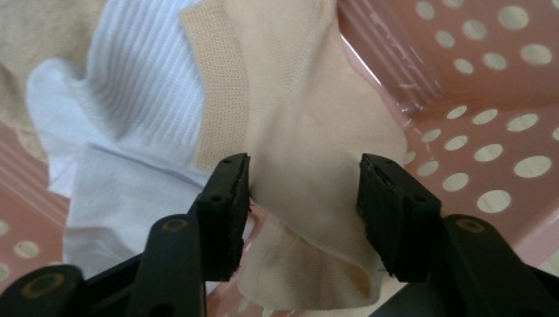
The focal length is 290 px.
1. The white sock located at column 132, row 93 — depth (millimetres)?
108 millimeters
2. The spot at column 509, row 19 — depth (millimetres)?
92 millimeters
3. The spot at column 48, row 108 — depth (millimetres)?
109 millimeters
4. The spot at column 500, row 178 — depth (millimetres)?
91 millimeters
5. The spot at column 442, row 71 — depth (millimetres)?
135 millimeters
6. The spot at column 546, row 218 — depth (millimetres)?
75 millimeters
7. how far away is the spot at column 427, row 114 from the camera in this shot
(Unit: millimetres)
145 millimeters
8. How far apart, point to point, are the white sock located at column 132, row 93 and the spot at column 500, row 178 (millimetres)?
132 millimeters
